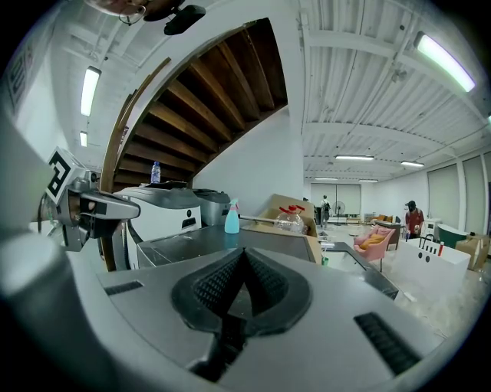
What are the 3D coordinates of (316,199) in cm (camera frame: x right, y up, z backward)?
(327.9, -30.4, -492.0)

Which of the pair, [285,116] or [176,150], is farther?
[285,116]

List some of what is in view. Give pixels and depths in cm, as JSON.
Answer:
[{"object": "blue spray bottle", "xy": [231, 218], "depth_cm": 63.0}]

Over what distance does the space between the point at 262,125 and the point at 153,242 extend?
187.6 centimetres

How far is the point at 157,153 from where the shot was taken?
4.229ft

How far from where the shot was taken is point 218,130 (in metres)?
1.46

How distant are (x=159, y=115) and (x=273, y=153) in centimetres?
148.2

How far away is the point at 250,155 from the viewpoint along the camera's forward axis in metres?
1.71

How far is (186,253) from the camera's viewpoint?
0.34 m

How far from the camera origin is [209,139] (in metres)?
1.62

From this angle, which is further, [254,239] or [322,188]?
[322,188]

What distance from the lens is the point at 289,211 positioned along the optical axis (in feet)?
2.88

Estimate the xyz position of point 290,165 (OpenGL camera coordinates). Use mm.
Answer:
(660, 416, -1639)

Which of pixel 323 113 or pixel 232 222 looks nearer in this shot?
pixel 232 222

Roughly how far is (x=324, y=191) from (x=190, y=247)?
231.22 inches

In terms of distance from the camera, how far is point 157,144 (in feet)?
3.84

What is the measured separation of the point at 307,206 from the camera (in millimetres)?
1392

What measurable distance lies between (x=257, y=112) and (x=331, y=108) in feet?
4.28
